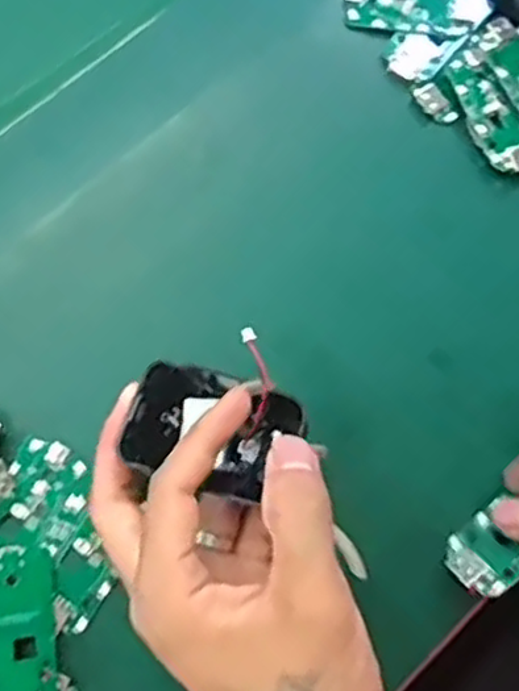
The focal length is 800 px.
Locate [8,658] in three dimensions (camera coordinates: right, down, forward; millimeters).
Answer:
(-98, 119, 323)

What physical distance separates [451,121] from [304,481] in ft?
0.681

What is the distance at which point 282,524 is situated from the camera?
27.2 cm

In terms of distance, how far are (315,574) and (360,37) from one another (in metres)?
0.263

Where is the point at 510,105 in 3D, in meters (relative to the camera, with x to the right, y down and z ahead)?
(0.122, -0.119, 0.390)

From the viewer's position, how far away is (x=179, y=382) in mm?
325

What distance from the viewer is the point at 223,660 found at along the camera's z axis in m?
0.270

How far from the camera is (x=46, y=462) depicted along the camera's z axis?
1.130 feet

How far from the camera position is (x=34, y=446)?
347 millimetres

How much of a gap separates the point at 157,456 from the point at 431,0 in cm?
26.4

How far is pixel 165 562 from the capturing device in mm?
274

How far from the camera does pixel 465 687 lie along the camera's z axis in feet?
2.340

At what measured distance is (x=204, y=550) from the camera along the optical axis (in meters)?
0.322

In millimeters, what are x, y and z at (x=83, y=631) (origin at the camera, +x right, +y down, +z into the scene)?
(-72, 113, 338)

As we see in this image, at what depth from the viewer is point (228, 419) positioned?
0.967 ft
